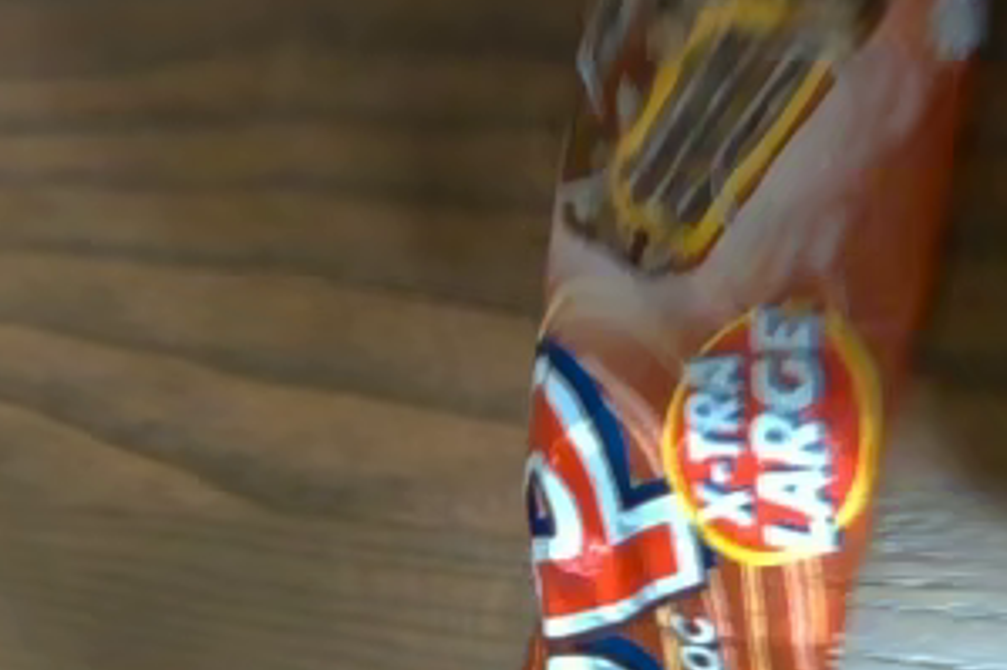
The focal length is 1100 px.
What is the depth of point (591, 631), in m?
0.122
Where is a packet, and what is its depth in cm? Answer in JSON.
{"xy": [779, 35], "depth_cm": 10.6}
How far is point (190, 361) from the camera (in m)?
0.176
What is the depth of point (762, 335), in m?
0.111
